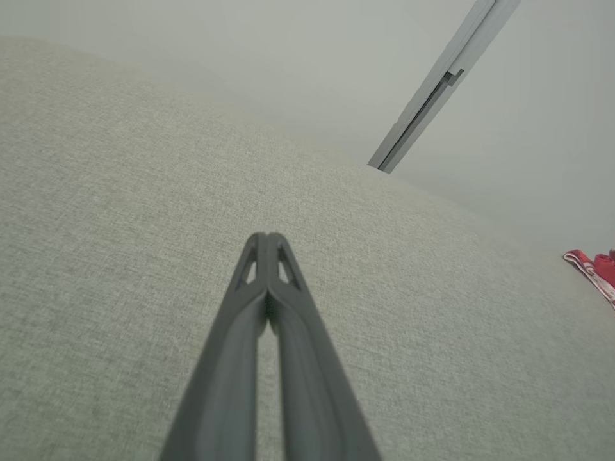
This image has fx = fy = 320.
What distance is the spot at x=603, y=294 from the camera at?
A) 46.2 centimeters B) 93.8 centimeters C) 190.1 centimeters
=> A
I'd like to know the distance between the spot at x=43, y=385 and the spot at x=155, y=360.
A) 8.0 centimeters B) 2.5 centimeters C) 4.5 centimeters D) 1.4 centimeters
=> C
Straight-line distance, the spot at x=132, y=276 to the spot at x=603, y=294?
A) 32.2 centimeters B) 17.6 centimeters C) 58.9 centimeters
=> C
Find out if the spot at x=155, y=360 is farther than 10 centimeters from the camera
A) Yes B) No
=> A
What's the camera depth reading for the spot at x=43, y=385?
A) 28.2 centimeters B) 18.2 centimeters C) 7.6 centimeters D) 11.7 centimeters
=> D
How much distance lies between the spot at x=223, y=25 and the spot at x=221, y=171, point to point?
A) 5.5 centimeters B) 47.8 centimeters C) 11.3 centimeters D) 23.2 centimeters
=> B
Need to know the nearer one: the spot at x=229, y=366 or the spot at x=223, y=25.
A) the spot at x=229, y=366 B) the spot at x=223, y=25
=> A
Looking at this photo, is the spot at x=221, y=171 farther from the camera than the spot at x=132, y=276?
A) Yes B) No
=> A
